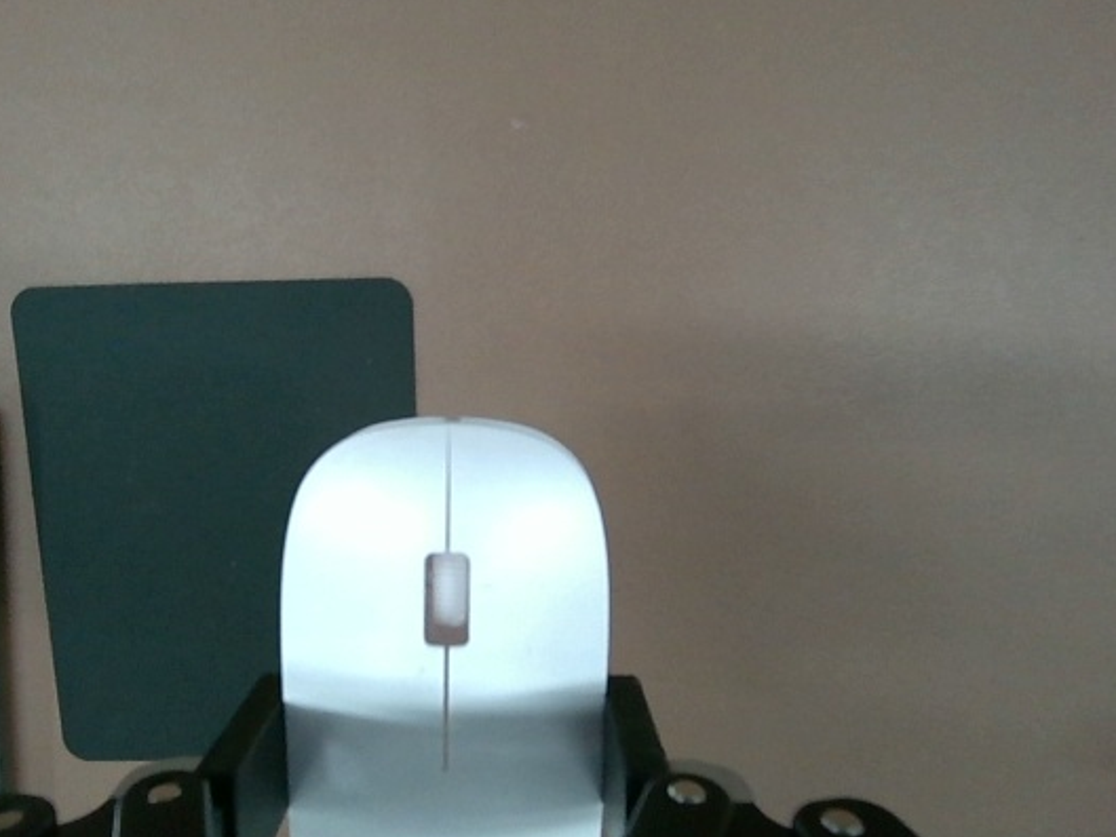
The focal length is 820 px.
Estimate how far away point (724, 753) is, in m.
0.354
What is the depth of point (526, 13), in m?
0.305
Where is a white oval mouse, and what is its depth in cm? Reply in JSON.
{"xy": [446, 570], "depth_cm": 13.5}
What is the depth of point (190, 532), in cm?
34.0
